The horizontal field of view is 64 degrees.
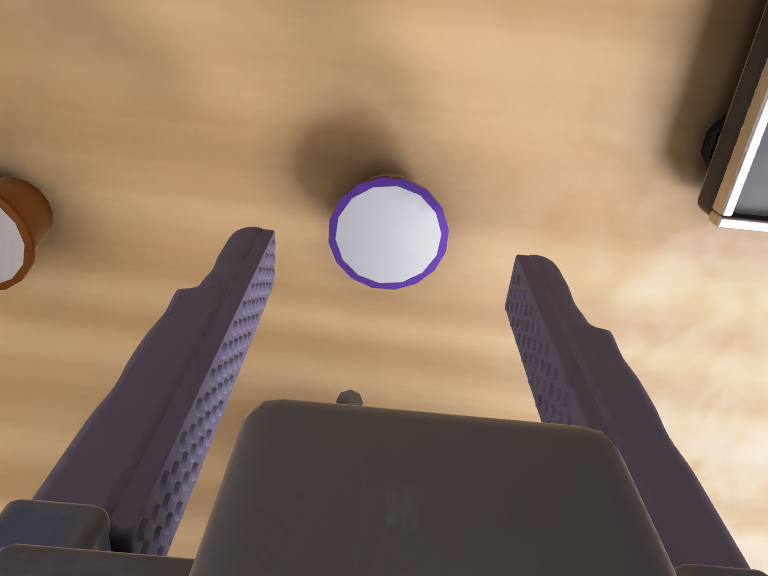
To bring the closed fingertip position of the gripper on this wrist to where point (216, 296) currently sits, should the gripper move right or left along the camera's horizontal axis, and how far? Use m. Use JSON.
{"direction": "left", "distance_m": 0.037}

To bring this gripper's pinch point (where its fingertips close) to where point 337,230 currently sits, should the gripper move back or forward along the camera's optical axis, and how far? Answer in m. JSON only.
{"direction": "forward", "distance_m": 0.032}

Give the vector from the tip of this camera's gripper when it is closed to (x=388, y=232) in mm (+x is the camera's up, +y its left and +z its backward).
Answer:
(13, 1, -32)

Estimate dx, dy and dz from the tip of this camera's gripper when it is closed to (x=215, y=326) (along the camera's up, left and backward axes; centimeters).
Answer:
(-1.3, 3.5, 5.0)

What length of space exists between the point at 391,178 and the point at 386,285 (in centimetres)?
3.8

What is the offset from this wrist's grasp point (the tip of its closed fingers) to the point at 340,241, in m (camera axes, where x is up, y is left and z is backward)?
(0.010, 0.017, -0.034)

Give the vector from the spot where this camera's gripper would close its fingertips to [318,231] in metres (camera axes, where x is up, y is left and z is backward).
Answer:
(0.016, 0.027, -0.062)

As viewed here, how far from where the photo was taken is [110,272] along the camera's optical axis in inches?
9.49

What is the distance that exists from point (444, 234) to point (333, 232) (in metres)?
0.037

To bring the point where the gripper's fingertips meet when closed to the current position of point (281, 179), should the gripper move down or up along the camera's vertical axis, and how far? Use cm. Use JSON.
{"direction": "up", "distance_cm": 3.4}

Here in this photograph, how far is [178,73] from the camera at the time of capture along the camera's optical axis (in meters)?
0.206

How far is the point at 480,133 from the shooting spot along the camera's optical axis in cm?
21.3

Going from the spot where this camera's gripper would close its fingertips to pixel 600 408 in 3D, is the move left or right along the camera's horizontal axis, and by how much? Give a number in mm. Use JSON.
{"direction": "right", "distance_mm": 35}

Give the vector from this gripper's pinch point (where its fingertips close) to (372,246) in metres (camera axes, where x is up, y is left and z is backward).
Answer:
(0.009, 0.006, -0.034)

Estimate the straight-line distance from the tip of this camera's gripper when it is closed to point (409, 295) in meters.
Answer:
0.075

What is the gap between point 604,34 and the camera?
0.197 metres

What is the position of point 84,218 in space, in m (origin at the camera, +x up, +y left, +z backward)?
(0.026, 0.113, -0.231)

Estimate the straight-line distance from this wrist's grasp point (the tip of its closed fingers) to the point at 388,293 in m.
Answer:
0.074

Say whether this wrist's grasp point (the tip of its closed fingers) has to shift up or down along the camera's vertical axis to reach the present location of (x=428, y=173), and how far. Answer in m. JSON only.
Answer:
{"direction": "up", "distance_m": 0.036}

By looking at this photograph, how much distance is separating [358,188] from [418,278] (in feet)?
0.123
